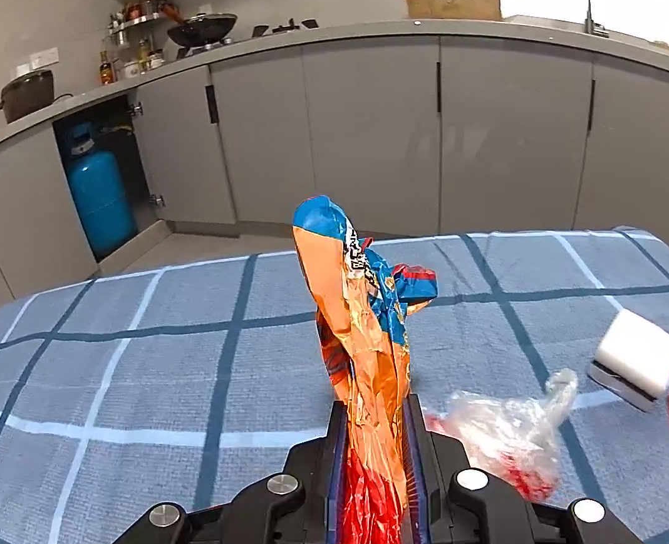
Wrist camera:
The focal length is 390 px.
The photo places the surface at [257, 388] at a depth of 24 centimetres.
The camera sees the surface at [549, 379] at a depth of 21 centimetres.
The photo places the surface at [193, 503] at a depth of 17 centimetres.
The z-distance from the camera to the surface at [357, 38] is 99 centimetres.
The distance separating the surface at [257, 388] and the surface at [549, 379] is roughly 19 centimetres.
